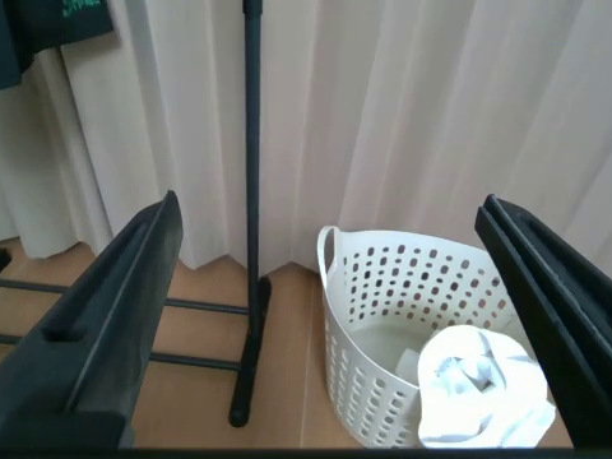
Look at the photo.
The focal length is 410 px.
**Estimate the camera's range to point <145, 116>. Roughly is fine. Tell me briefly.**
38in from the camera.

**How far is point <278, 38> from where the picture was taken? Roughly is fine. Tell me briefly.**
Approximately 32in.

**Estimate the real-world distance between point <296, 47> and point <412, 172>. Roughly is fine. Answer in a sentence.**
It comes to 16in.

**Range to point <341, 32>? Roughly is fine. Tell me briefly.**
33in, roughly.

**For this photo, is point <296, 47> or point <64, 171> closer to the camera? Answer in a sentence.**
That would be point <296, 47>.

